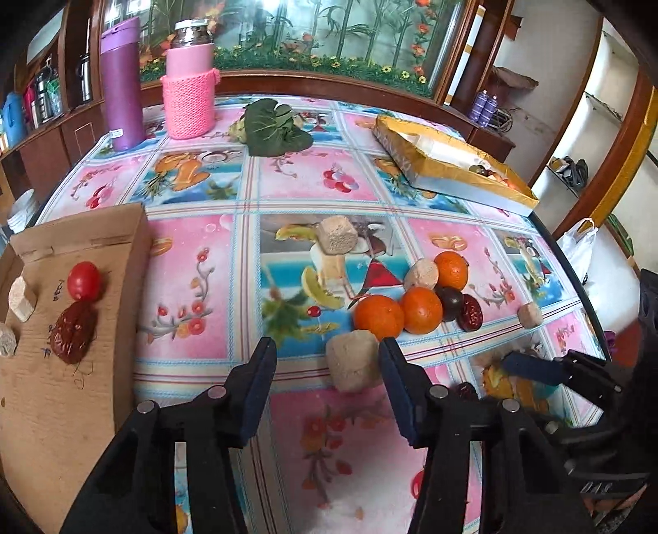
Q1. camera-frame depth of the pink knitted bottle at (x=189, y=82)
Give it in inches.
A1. 9 inches

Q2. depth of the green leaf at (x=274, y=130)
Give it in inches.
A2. 11 inches

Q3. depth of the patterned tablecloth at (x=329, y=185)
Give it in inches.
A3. 10 inches

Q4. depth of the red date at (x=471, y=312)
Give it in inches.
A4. 7 inches

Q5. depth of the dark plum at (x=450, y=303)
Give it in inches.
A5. 7 inches

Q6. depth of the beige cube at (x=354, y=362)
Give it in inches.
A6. 5 inches

